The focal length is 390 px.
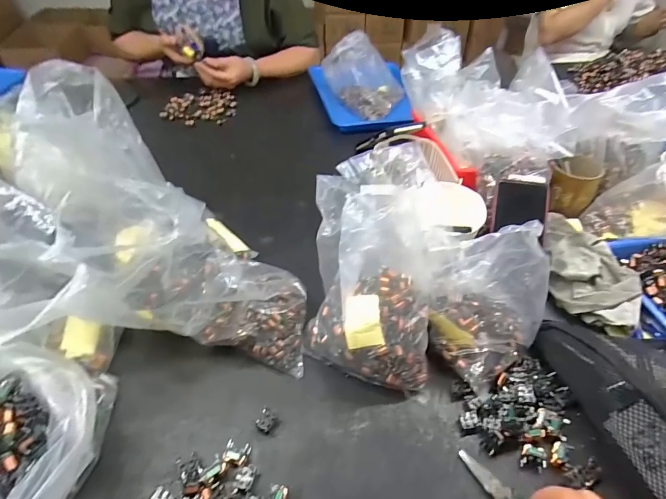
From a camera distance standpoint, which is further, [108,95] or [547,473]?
[108,95]

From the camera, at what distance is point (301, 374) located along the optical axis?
1.462 feet

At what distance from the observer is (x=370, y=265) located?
46.1cm

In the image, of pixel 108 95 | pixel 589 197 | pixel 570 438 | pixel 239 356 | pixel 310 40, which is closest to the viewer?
pixel 570 438

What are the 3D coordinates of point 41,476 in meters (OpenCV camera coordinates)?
(-0.212, 0.168, 0.313)

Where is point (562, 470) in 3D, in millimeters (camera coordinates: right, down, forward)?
(222, 213, 355)

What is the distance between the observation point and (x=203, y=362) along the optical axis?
1.537 feet

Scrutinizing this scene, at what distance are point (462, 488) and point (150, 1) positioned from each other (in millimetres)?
1174

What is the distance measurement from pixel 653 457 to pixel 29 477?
499 mm

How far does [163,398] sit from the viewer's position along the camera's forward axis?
0.434m

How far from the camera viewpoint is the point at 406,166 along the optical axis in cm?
49.1

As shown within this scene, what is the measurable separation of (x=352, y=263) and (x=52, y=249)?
271 mm

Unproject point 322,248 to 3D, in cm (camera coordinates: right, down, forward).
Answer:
(-1.1, -0.2, 48.3)

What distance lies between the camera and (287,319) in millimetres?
456

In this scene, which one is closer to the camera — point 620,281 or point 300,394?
point 300,394

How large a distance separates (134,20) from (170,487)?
107.7 cm

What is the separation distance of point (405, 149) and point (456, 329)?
232mm

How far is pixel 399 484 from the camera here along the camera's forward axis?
13.95 inches

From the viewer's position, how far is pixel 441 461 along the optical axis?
0.370m

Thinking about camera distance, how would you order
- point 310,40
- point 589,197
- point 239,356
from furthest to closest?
1. point 310,40
2. point 589,197
3. point 239,356

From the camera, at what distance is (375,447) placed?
0.381m

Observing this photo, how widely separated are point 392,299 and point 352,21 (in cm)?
231.6

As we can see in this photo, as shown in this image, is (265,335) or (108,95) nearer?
(265,335)
